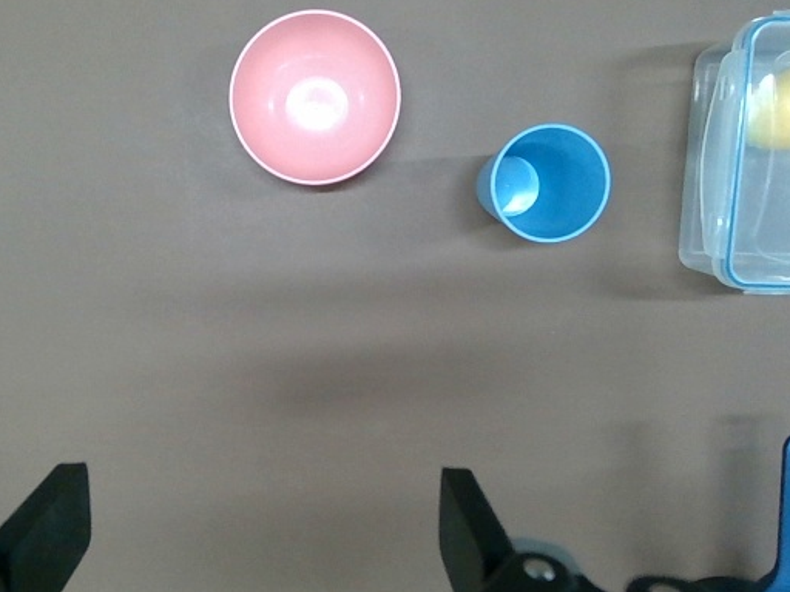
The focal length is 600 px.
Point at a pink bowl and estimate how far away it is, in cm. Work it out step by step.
Pixel: (315, 97)
Opposite edges: (315, 11), (315, 184)
Size in the image = 184 − 11 = 173 px
True size ≈ 13.7 cm
Depth = focal length × true size / size in the image = 600 × 13.7 / 173 = 47.5 cm
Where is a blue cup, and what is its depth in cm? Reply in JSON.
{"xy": [553, 185], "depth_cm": 49.5}
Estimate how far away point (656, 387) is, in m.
0.54
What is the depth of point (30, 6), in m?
0.53
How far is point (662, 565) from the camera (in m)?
0.56
